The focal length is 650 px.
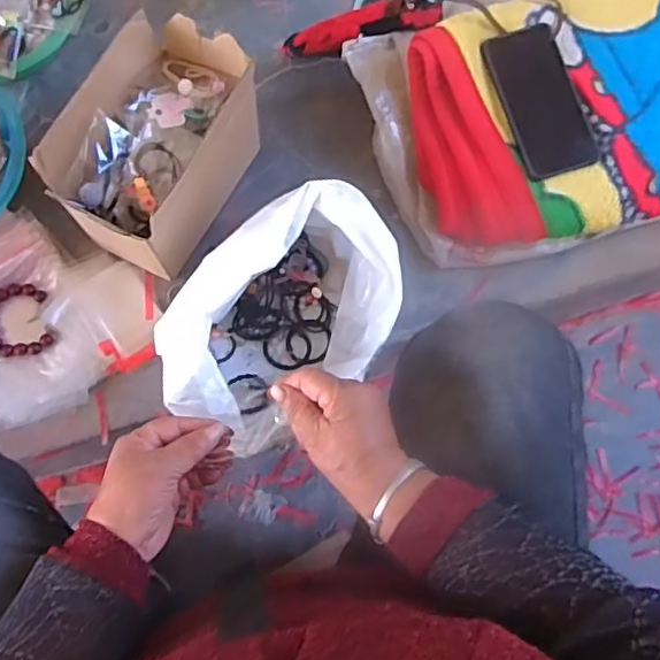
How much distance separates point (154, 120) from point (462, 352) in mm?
379

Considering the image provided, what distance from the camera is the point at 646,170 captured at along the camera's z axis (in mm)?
712

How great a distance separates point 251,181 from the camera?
775 millimetres

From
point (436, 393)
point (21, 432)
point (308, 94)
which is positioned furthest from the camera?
point (308, 94)

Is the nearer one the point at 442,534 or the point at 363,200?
the point at 442,534

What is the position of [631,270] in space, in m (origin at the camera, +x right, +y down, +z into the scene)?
(0.352, -0.070, 0.787)

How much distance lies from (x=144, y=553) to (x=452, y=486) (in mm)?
222

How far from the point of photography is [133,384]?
711 millimetres

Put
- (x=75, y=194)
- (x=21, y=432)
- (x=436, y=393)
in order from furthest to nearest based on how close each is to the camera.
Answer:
(x=21, y=432), (x=75, y=194), (x=436, y=393)

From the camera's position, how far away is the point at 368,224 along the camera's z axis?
63.8cm

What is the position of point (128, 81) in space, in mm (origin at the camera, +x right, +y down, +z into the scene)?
(-200, -246, 624)

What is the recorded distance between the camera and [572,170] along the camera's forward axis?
2.323 ft

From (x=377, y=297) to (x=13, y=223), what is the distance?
16.08 inches

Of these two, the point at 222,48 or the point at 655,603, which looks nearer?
the point at 655,603

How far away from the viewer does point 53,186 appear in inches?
23.47

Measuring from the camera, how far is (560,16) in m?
0.734

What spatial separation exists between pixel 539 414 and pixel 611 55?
465mm

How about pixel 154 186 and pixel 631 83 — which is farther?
pixel 631 83

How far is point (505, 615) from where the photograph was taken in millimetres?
400

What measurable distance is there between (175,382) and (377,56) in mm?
434

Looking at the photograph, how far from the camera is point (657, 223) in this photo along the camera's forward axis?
768 mm

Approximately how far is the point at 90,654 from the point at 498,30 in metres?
0.704

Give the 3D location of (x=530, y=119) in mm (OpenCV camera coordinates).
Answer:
(213, -226, 710)
